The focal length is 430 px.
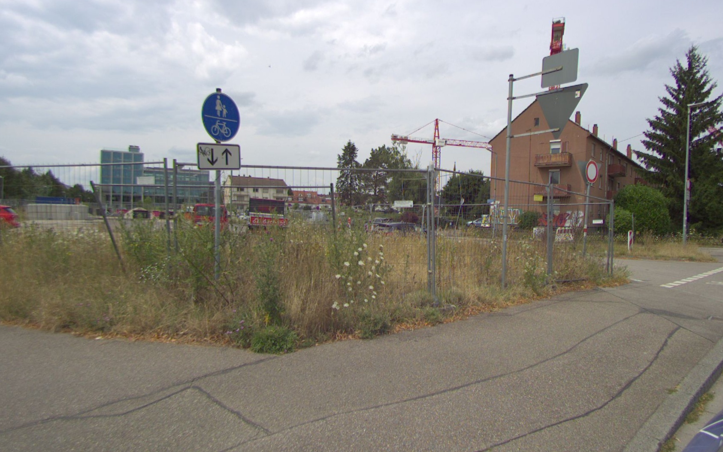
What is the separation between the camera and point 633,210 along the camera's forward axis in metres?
36.1

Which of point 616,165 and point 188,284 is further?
point 616,165

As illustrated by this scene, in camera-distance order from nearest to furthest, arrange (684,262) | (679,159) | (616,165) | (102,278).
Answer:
(102,278) < (684,262) < (679,159) < (616,165)

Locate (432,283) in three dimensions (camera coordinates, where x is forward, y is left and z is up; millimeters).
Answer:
(6322, -1065, -816)

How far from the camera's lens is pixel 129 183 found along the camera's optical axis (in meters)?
6.02

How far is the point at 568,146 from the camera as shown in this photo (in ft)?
130

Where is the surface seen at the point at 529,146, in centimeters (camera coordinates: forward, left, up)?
(4208, -1680, 764)

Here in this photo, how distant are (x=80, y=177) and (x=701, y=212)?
4929 centimetres

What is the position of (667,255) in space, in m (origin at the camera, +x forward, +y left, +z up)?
(19.08, -13.96, -1.29)

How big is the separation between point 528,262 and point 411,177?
57.9m

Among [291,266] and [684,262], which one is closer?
[291,266]

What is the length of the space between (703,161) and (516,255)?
44.6 meters

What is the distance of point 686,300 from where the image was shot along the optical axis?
7.87 meters

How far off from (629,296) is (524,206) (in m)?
36.9

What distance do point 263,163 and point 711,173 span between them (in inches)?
1961

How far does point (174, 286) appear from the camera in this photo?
554cm

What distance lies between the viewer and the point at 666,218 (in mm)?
38199

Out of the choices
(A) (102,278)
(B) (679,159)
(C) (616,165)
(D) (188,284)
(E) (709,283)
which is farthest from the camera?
(C) (616,165)

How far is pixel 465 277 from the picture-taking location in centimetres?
690

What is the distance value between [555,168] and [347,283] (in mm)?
39514

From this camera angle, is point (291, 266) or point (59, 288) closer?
point (291, 266)

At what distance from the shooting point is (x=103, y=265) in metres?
6.48

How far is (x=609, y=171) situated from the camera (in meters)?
44.5
